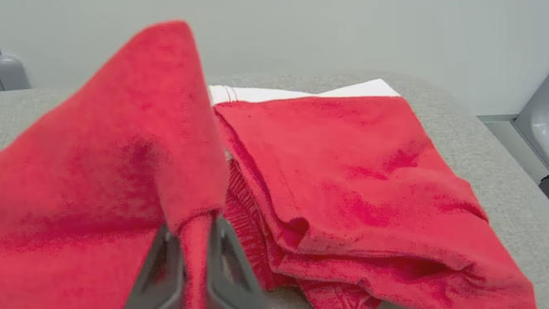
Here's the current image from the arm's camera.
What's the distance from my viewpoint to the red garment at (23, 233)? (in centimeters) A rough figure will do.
12 centimeters
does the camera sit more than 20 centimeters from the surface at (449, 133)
Yes
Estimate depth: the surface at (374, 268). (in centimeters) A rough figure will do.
20 centimeters
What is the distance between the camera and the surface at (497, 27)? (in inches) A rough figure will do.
30 inches
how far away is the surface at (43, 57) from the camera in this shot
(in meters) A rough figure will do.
0.57 meters
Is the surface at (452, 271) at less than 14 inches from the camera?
Yes
